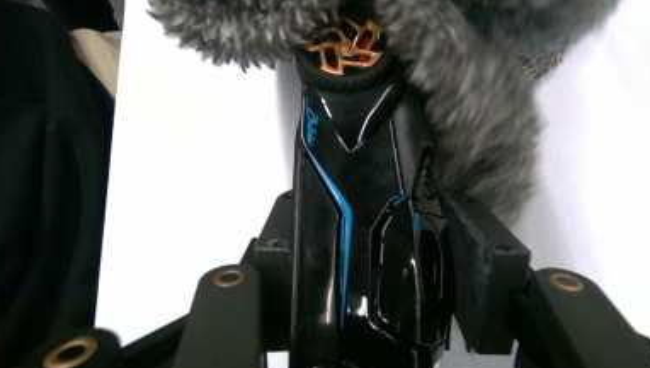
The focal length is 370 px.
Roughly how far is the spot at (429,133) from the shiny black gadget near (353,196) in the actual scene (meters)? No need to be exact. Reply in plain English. Straight-line distance, the spot at (429,133) to the shiny black gadget near (353,196): 0.02 meters.
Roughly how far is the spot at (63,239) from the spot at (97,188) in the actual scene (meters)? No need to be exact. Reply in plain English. Straight-line distance, the spot at (63,239) to the spot at (97,188): 0.03 meters.
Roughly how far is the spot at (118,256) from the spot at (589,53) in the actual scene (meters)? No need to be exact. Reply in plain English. Straight-line distance, the spot at (118,256) to the spot at (589,53): 0.20 meters.
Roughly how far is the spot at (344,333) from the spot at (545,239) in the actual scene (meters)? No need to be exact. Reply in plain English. Straight-line distance, the spot at (344,333) to the spot at (545,239): 0.09 meters.
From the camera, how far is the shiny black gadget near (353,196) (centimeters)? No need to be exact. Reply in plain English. From the lens, the shiny black gadget near (353,196) is about 8 centimeters away.
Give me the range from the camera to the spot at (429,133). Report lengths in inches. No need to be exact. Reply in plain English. The spot at (429,133) has a depth from the camera of 3 inches.
